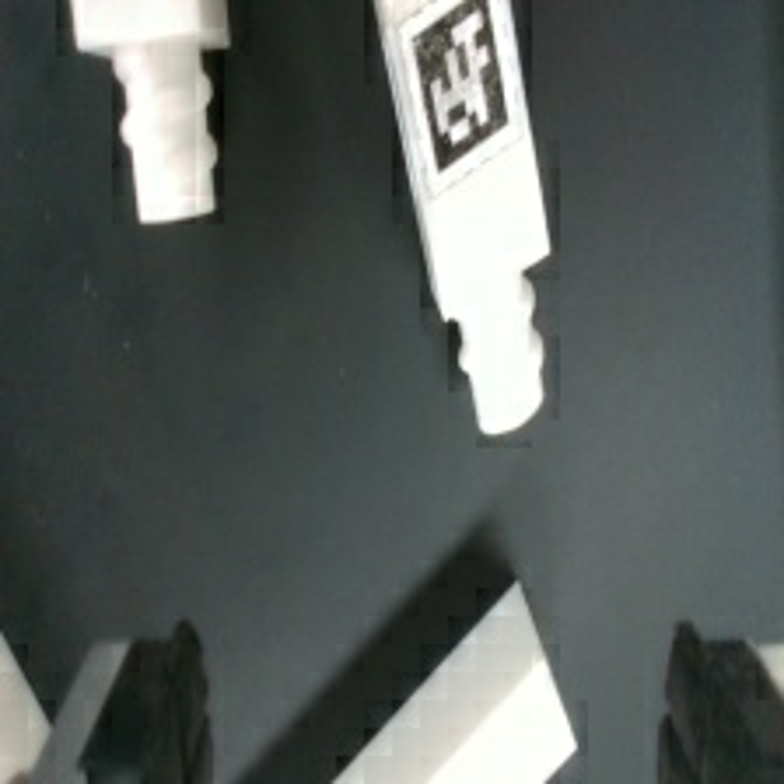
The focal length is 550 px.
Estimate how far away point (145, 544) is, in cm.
18.3
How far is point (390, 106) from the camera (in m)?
0.168
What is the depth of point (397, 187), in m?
0.171
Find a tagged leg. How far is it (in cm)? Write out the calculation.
Location: (474, 194)
Endpoints: (418, 221), (539, 200)
Size in the image = √((539 - 418)² + (221 - 200)²) = 123 px
Actual size ≈ 3.1 cm
Depth = focal length · actual size / size in the image = 550 · 3.1 / 123 = 13.9 cm
